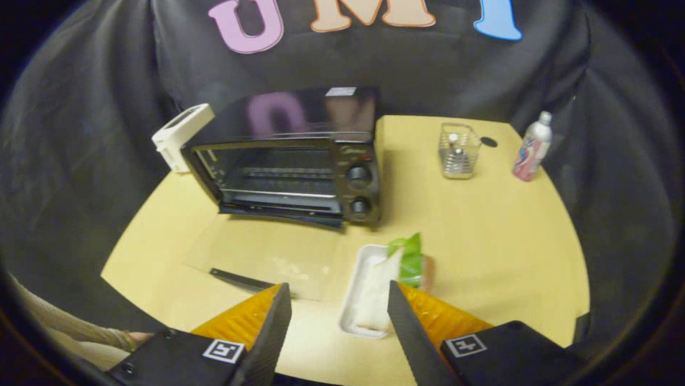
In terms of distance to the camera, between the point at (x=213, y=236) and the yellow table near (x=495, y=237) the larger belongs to the point at (x=213, y=236).
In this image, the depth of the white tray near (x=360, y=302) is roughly 306 mm.
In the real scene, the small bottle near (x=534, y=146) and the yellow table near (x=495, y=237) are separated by 256 mm, point to point.
